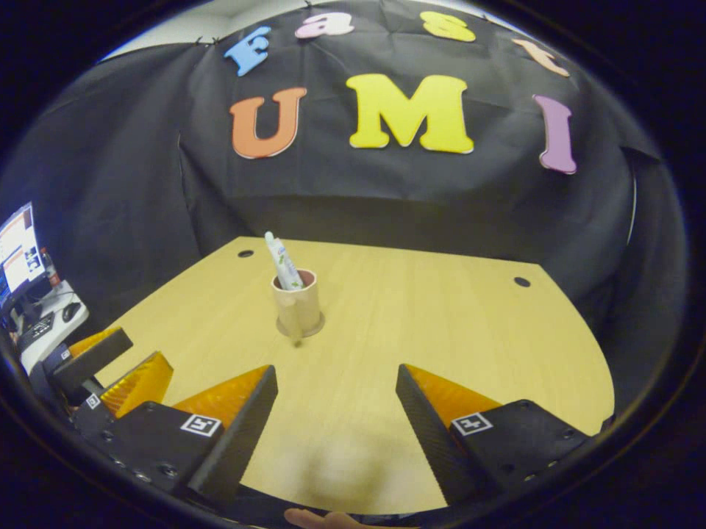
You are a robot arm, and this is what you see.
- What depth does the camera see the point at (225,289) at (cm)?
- 51.7 cm
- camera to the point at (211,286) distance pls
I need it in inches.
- 20.7 in
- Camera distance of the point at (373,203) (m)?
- 0.636 m
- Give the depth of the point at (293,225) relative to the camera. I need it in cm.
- 72.6 cm
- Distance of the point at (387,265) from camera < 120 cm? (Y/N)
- Y
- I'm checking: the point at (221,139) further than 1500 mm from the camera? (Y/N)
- N
